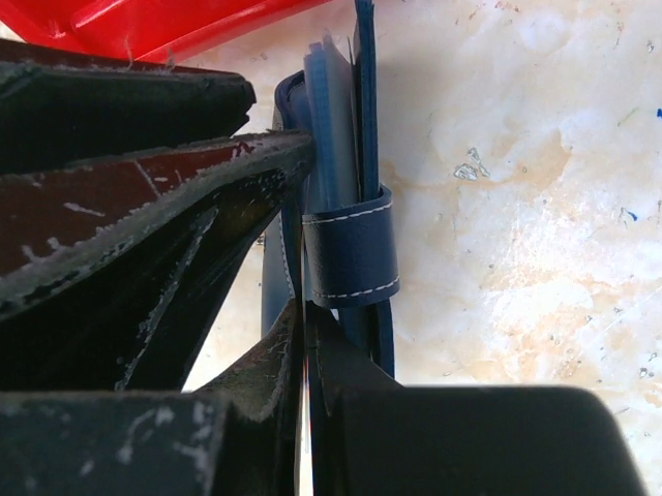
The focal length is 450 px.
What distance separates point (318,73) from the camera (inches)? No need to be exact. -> 4 in
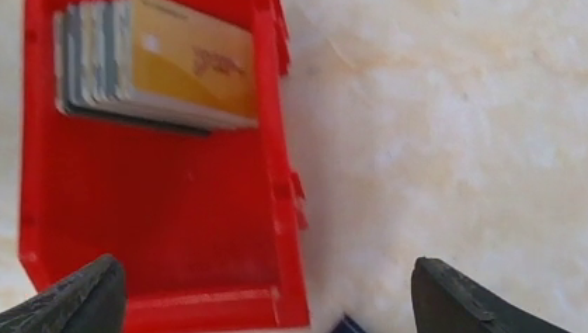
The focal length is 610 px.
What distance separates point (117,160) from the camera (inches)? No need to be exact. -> 14 in
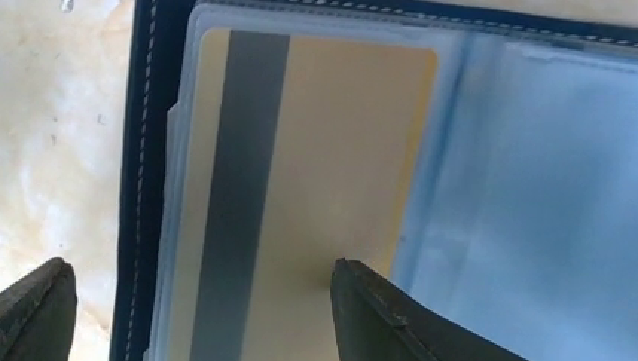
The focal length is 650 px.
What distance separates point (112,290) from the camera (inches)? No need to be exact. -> 8 in
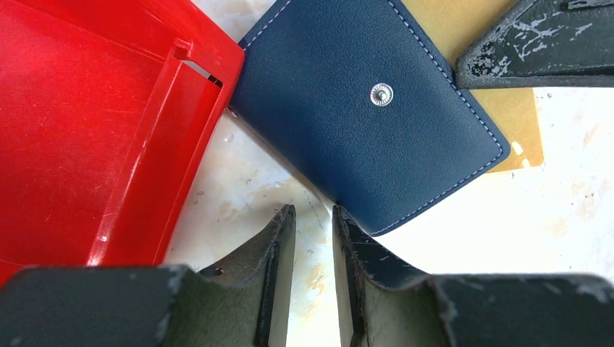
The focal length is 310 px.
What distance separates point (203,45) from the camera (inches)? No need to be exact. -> 4 in
